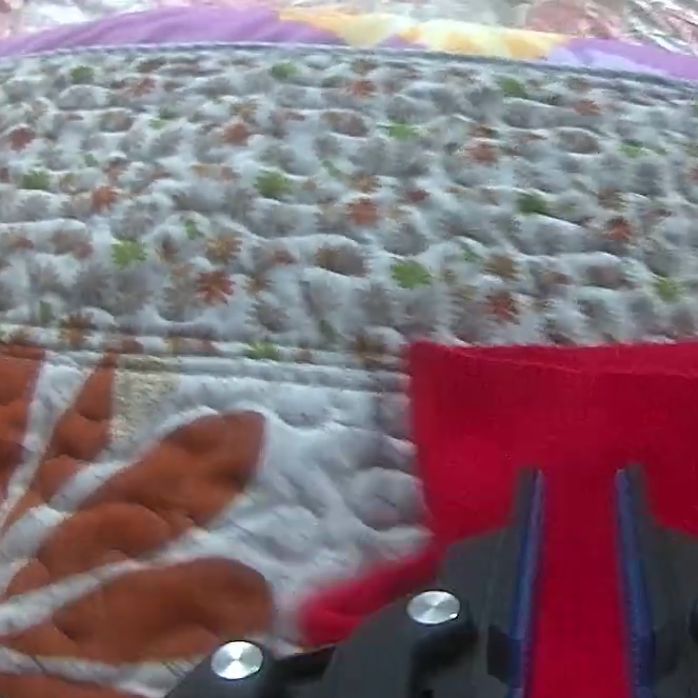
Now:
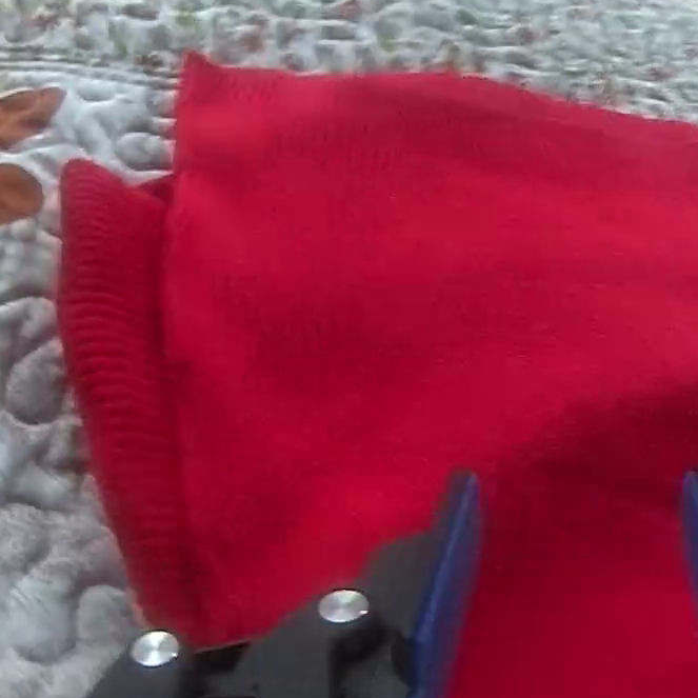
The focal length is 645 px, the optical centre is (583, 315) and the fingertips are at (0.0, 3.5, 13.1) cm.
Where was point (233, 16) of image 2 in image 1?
[468, 258]
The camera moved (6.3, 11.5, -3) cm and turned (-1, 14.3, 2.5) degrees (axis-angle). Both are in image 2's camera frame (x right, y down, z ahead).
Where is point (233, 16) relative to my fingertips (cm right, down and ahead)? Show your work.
In image 1: (468, 258)
Lens distortion: too large to triangulate
Depth: about 23.6 cm
Right of the camera: about -15.8 cm
Down from the camera: about -13.5 cm
Offset = (right, down, depth) - fingertips = (-15.8, -13.5, 23.6) - (0.0, 3.5, 13.1) = (-15.8, -17.0, 10.5) cm
Would the fingertips close on that exact spot? no
